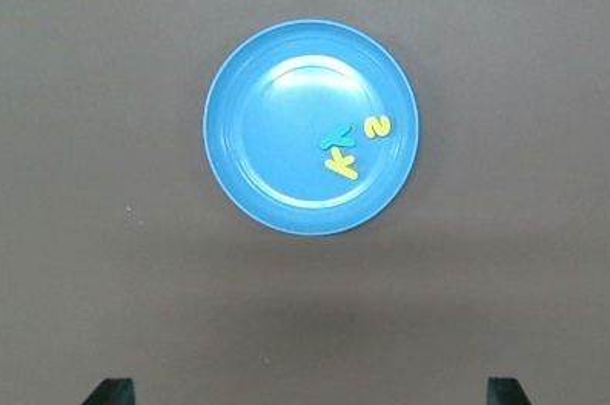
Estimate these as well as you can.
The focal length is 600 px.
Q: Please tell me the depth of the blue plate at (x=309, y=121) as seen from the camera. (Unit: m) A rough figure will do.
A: 0.56 meters
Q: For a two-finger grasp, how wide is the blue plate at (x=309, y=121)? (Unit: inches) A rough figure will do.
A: 8 inches
